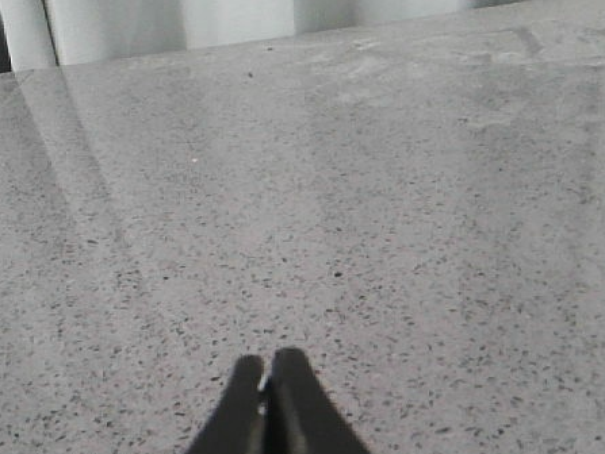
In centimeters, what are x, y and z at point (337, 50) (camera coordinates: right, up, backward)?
(3.0, 15.2, -57.6)

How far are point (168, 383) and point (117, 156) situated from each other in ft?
0.73

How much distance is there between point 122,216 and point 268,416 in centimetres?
26.9

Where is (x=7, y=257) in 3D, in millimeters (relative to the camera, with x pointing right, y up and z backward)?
(-143, -15, -317)

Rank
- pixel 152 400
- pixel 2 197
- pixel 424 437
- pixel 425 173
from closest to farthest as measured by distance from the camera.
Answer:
pixel 424 437 → pixel 152 400 → pixel 425 173 → pixel 2 197

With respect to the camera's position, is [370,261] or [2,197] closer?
[370,261]

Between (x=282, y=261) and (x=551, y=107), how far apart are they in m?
0.22

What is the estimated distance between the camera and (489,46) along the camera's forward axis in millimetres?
535

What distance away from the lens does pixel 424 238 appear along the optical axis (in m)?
0.30

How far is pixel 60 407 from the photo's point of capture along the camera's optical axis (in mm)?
223

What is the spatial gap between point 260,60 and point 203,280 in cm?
33.9

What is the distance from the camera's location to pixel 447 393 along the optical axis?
214mm

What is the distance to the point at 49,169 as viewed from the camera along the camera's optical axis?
16.15 inches

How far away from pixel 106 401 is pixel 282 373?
5.59 inches

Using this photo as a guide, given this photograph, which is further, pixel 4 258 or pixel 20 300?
pixel 4 258

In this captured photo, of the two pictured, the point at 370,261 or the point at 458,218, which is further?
the point at 458,218

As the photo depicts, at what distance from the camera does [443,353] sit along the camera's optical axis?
23.1 cm

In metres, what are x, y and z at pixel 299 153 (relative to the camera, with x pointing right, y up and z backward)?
(-0.002, 0.043, -0.391)

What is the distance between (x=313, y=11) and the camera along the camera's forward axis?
634 millimetres

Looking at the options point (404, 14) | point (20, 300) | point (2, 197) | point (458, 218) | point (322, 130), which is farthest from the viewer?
point (404, 14)

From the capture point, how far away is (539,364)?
222mm

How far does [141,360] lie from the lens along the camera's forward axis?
0.24m

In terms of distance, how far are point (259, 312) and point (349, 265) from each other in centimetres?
4.7
